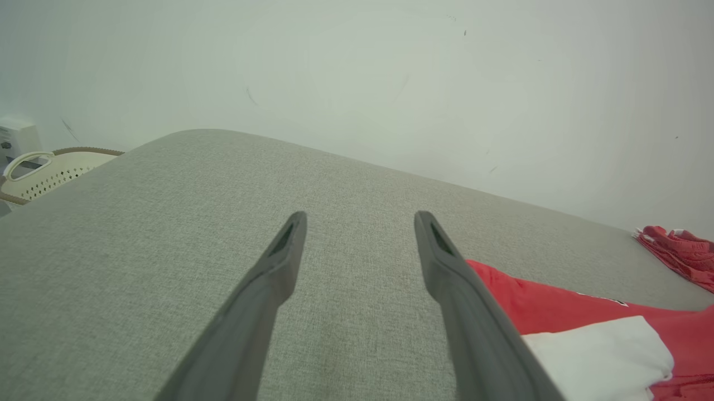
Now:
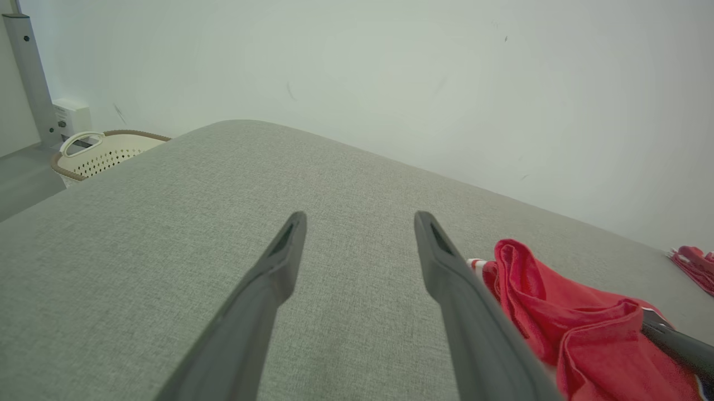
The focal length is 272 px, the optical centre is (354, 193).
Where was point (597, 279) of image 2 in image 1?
[565, 268]
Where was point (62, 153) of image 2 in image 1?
[6, 177]
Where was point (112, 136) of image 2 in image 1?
[63, 154]
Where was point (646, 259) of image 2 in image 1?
[613, 242]
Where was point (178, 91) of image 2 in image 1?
[130, 102]
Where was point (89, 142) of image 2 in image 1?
[39, 163]
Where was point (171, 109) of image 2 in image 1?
[125, 122]
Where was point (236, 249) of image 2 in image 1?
[181, 275]
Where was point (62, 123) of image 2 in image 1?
[7, 145]
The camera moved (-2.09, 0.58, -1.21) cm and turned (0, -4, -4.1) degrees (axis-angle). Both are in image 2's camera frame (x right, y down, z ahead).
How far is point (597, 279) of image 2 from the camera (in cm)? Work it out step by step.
Match in image 1: (565, 268)
Lens distortion: too large to triangulate
Estimated depth ~ 29.1 cm
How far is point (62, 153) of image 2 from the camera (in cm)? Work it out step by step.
Match in image 1: (6, 177)
Lens distortion: too large to triangulate
Estimated depth ~ 50.8 cm
